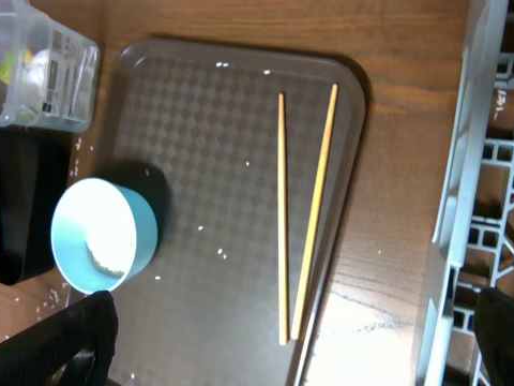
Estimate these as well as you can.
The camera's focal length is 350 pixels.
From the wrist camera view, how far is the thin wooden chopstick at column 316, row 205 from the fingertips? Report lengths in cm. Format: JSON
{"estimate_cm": 23.3}
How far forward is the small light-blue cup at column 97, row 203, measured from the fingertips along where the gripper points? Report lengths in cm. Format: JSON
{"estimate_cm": 27.0}
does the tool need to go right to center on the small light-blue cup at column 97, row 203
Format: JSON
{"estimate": false}
